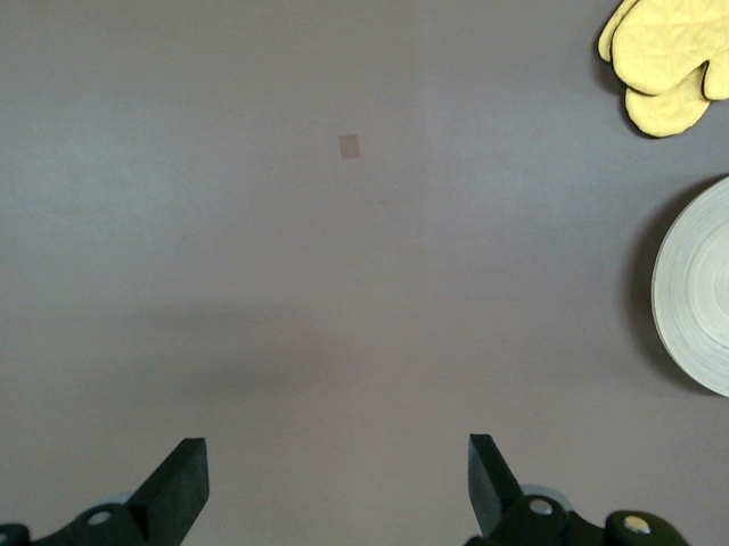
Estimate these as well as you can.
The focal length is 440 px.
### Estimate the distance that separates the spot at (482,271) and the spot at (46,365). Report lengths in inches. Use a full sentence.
A straight line from the spot at (482,271) to the spot at (46,365) would be 24.1 inches long.

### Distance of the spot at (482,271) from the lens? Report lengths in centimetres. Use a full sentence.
The camera is separated from the spot at (482,271) by 58.2 centimetres.

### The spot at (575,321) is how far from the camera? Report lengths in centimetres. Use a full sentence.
The depth of the spot at (575,321) is 58.8 centimetres.

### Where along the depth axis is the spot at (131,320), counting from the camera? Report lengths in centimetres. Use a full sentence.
In this image, the depth of the spot at (131,320) is roughly 59.9 centimetres.

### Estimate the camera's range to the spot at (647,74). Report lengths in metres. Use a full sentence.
Looking through the camera, the spot at (647,74) is about 0.525 metres away.

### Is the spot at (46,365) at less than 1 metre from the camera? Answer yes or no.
yes

